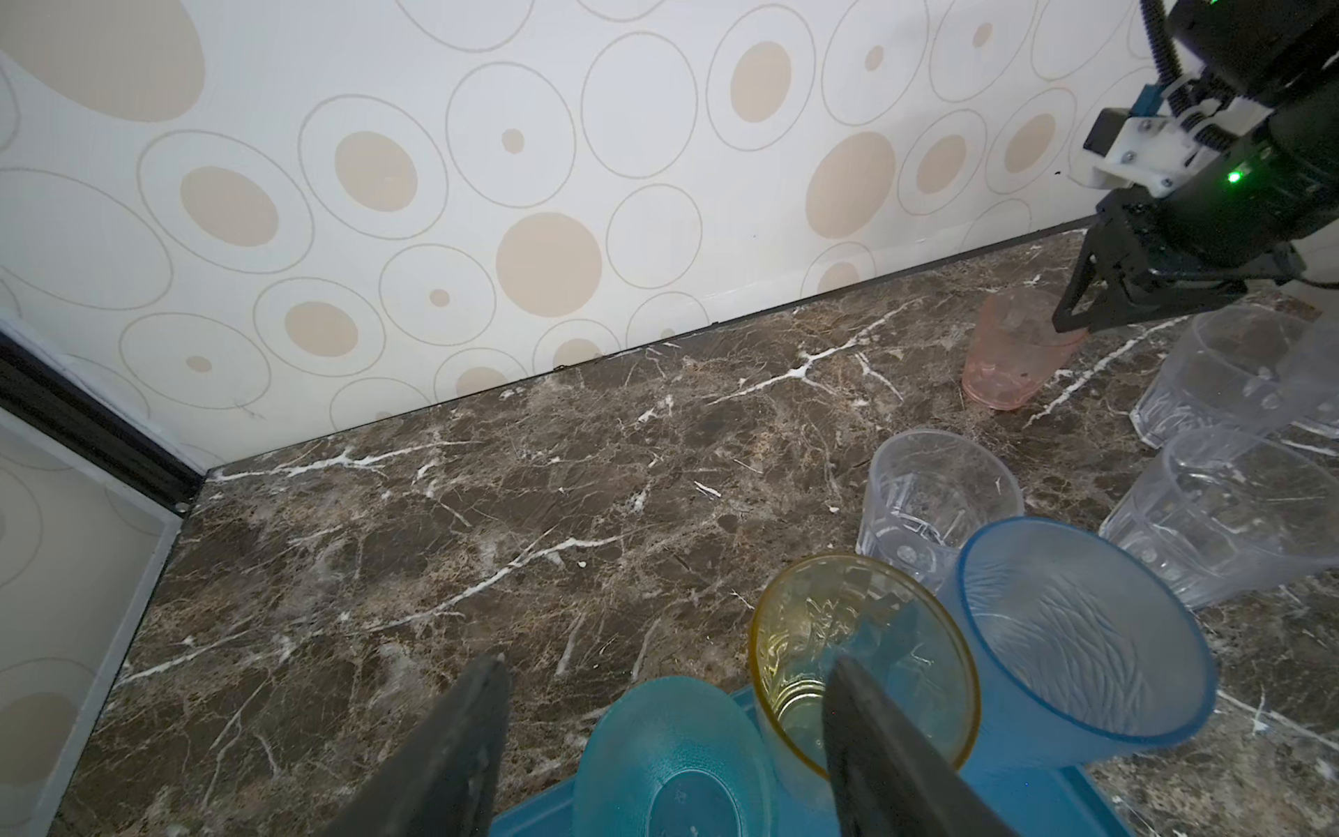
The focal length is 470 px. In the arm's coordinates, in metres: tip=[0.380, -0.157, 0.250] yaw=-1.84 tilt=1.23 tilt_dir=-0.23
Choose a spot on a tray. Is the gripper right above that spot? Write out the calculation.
Tray: at (1048, 803)
Going straight down, the gripper lands at: (704, 823)
Error right in the picture ≈ 0.186 m
Error up in the picture ≈ 0.003 m
Picture right, in the arm's axes = (cos(yaw), sin(yaw)) = (cos(-1.84), sin(-1.84)) = (-0.266, -0.964)
Picture up, in the arm's axes = (-sin(yaw), cos(yaw)) = (0.964, -0.266)
Move = error right · picture right + error up · picture up = 0.186 · (-0.266, -0.964) + 0.003 · (0.964, -0.266) = (-0.047, -0.180) m
Target = tip + move = (0.380, -0.157) + (-0.047, -0.180) = (0.333, -0.337) m
Length of the move = √((-0.047)² + (-0.180)²) = 0.186 m
Lined up (within 0.02 m)? 0.186 ≥ 0.02, so no
